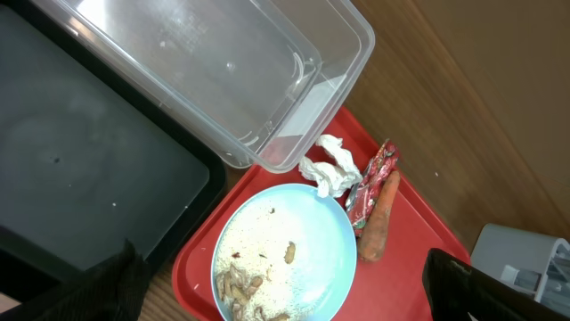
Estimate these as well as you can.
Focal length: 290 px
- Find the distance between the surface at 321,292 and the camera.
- approximately 36.5 centimeters
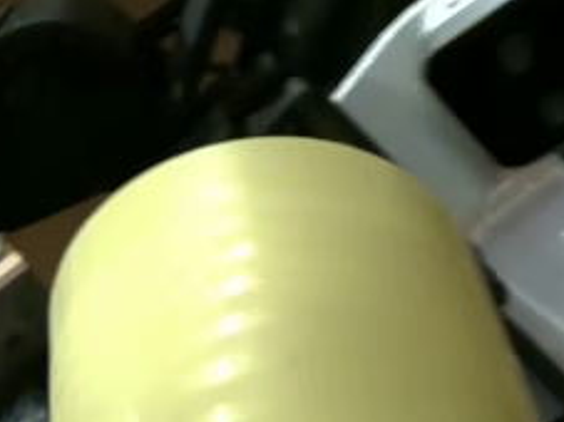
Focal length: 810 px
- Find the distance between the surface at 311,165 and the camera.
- approximately 11.7 centimeters
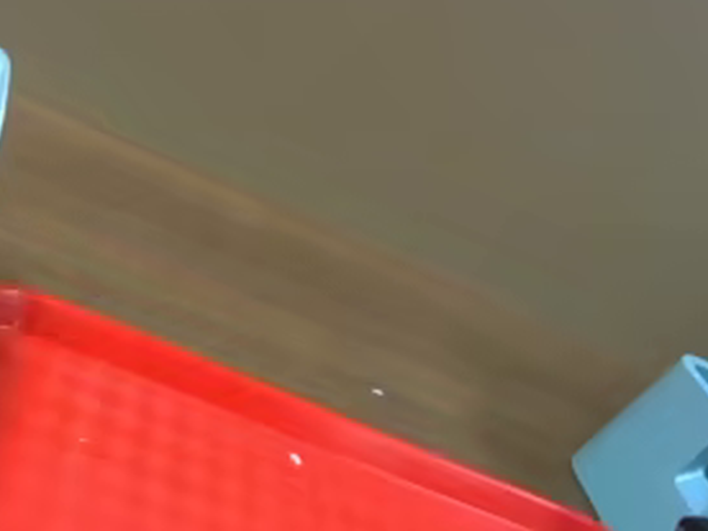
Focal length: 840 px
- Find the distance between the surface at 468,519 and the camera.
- approximately 44.5 centimeters
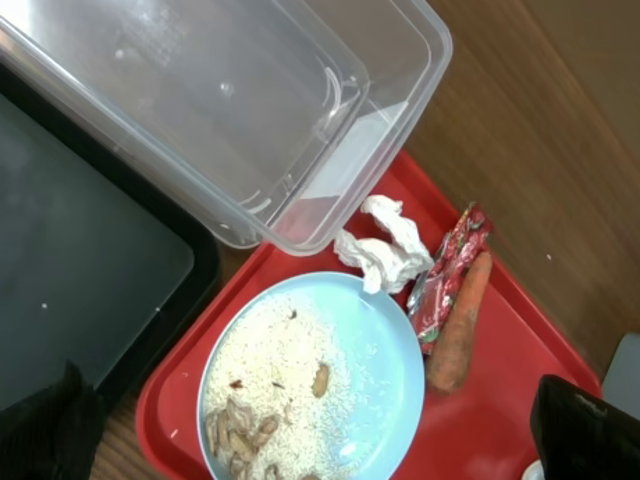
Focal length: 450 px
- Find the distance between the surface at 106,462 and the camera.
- approximately 29.3 centimeters
